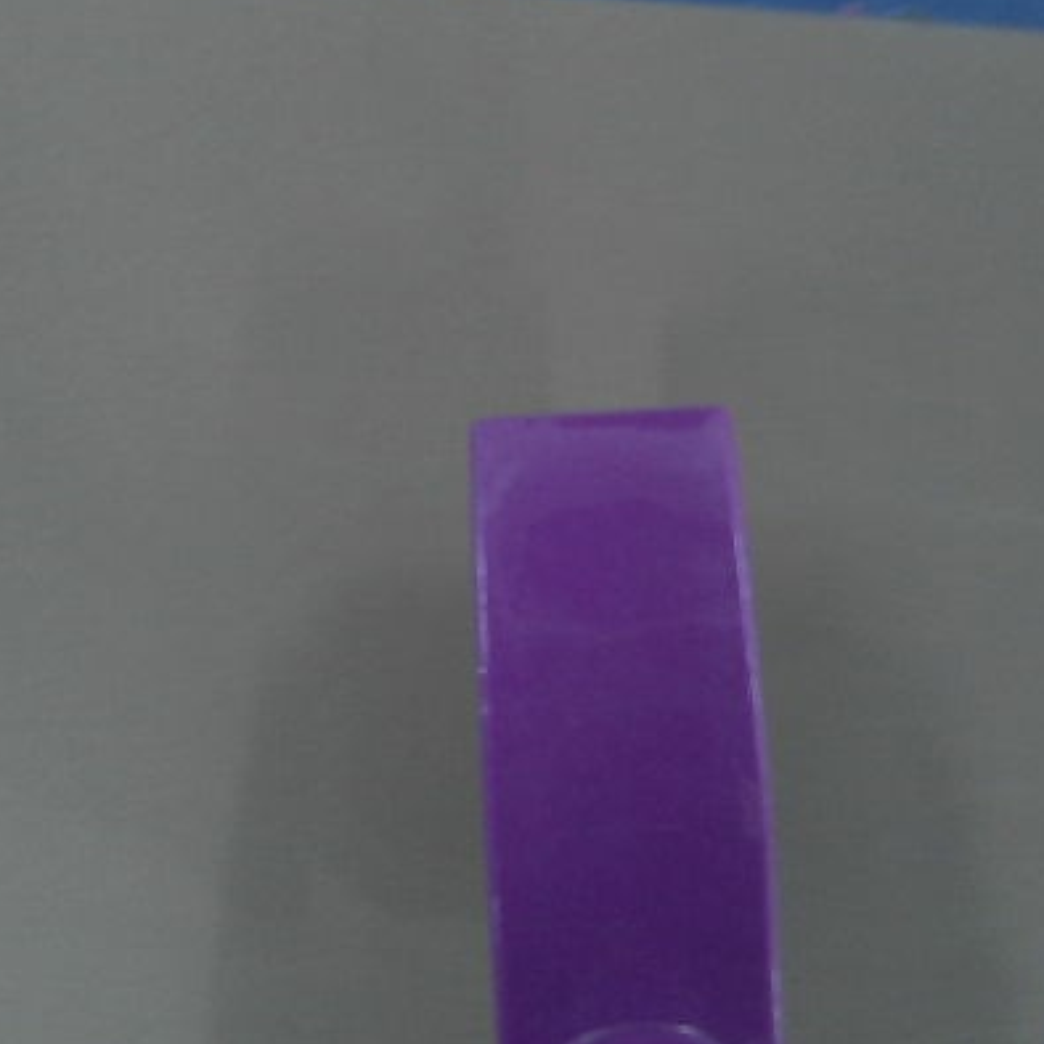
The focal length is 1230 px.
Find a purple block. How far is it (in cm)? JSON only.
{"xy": [618, 642], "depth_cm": 15.5}
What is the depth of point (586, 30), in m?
0.190
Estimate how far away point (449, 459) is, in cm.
19.3
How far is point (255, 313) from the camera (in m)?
0.191
